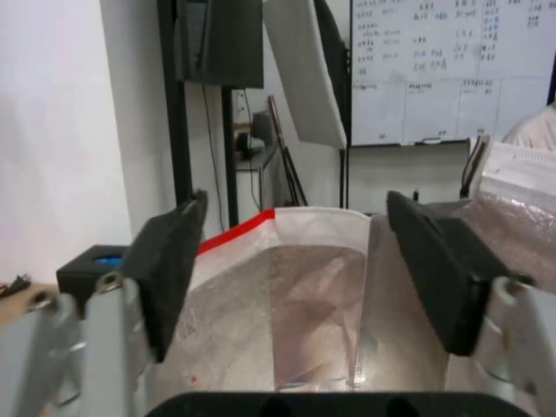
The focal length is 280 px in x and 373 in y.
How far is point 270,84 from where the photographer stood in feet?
8.810

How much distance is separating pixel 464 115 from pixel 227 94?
218.4 centimetres

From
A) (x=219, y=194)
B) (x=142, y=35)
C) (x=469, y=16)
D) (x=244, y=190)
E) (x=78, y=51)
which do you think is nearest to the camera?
(x=78, y=51)

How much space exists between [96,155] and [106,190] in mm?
71

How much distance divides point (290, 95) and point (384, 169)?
4.482 ft

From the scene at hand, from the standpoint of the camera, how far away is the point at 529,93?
2371 mm

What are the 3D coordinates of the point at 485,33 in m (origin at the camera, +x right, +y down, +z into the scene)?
(1.688, -1.073, 2.284)

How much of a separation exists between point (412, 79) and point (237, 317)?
8.505ft

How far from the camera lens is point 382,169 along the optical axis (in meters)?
2.722

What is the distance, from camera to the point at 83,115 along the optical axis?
2.283ft

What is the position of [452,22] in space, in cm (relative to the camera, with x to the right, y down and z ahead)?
(141.2, -113.6, 227.7)

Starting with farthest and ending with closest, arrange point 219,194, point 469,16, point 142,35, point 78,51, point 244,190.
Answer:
point 469,16 > point 244,190 > point 219,194 > point 142,35 > point 78,51

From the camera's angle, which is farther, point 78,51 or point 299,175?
point 299,175

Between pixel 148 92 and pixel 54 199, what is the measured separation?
0.331 metres

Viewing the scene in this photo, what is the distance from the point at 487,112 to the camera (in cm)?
242.2

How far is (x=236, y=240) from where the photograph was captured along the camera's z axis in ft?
0.858

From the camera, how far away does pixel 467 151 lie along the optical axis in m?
2.608

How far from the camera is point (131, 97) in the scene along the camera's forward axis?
2.436ft

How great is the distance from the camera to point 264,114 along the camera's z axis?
2612 mm

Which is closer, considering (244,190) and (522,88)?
(244,190)

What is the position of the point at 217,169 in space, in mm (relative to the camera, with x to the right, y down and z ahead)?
(-281, -135, 1295)

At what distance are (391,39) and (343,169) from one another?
0.993 m

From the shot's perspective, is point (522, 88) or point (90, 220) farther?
point (522, 88)
